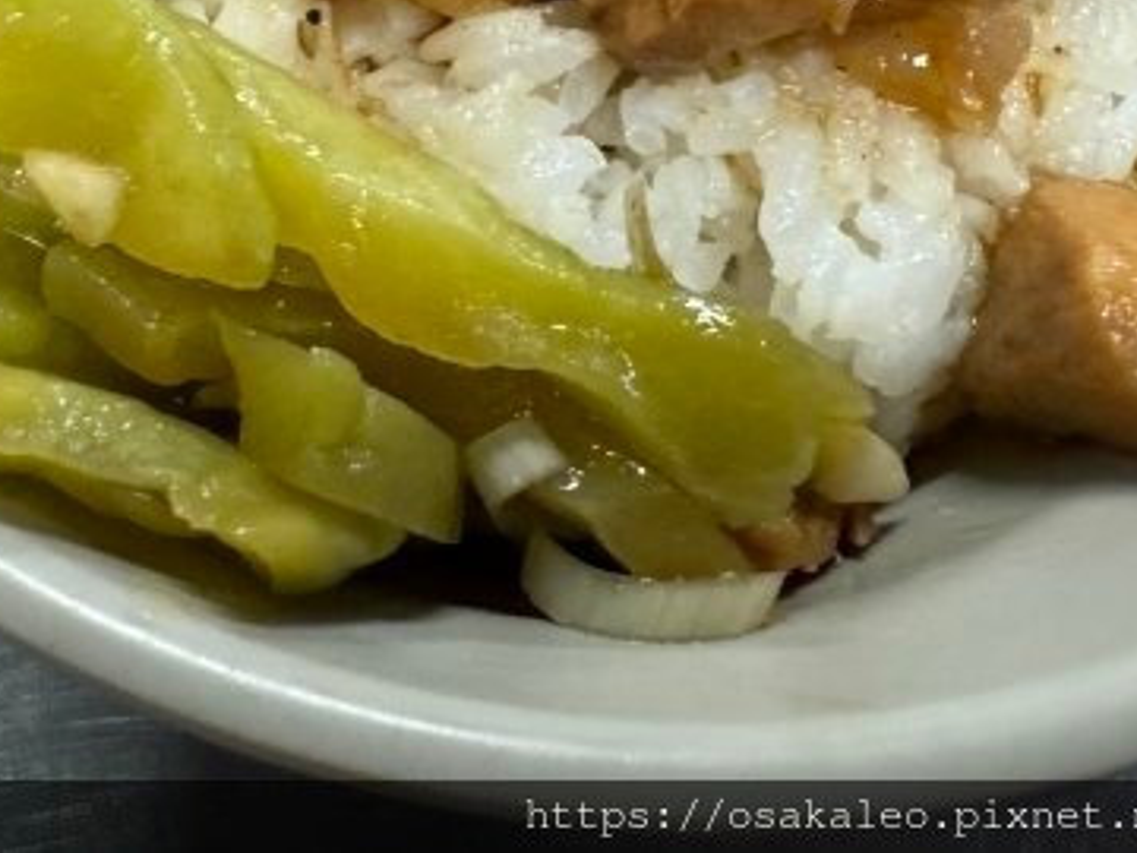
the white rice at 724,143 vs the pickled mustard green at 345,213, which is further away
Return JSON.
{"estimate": "white rice"}

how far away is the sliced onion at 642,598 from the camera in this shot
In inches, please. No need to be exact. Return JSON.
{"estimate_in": 6}

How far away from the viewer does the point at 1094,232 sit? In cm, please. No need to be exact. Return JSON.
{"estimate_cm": 16}

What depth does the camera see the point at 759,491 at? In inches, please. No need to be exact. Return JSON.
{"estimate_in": 6}

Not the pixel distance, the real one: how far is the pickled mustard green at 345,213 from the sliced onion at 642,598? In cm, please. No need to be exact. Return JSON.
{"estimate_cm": 3}

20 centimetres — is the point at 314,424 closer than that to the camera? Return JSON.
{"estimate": true}

